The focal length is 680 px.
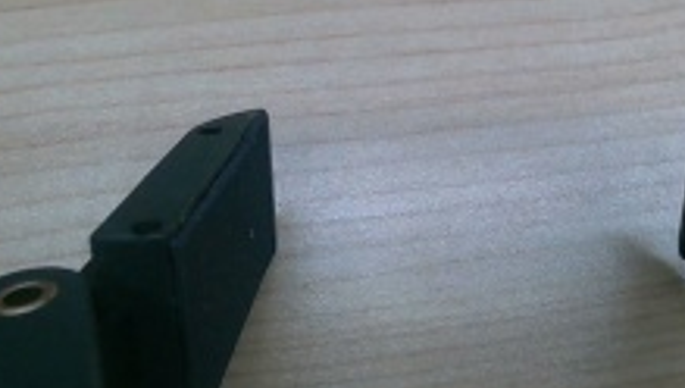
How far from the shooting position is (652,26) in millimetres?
126

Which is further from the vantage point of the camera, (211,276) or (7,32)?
(7,32)

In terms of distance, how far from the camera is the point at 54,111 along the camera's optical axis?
0.402ft

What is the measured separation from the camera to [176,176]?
0.252 ft

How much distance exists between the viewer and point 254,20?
0.425 feet

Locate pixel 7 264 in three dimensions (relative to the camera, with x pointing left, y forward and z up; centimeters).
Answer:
(5.1, 11.3, -1.1)

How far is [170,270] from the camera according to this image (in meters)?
0.07

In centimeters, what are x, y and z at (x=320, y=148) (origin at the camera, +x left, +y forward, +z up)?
(0.3, 11.8, 0.8)

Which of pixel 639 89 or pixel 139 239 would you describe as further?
pixel 639 89

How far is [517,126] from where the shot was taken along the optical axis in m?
0.12

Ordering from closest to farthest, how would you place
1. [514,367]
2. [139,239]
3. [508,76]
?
[139,239] < [514,367] < [508,76]

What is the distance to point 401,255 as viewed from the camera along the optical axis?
11.0 centimetres

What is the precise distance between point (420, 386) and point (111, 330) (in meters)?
0.05

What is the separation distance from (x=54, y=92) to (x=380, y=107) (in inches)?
2.26

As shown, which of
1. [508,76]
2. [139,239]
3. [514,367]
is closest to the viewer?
[139,239]

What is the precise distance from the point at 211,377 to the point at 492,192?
0.189ft

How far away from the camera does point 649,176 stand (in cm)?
11.3

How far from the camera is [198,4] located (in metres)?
0.13

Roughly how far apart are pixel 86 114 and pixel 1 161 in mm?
15

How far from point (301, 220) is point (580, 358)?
0.05m

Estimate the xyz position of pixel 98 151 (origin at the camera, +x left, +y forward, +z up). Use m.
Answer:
(0.041, 0.119, 0.007)

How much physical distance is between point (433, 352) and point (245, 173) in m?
0.04
